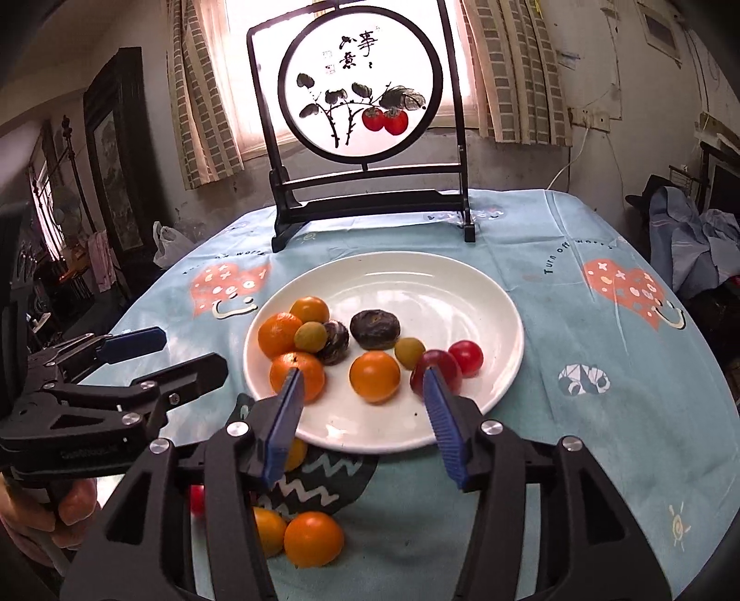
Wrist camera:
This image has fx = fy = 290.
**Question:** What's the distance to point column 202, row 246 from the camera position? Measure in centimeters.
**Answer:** 59.2 centimeters

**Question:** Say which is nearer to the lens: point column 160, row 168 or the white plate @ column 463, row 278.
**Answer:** the white plate @ column 463, row 278

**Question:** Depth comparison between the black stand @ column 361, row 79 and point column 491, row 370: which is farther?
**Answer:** the black stand @ column 361, row 79

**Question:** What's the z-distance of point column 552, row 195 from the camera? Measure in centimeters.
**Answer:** 52.2 centimeters

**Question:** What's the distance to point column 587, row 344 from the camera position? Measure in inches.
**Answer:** 8.1 inches

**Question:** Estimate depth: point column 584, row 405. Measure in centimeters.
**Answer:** 16.1 centimeters

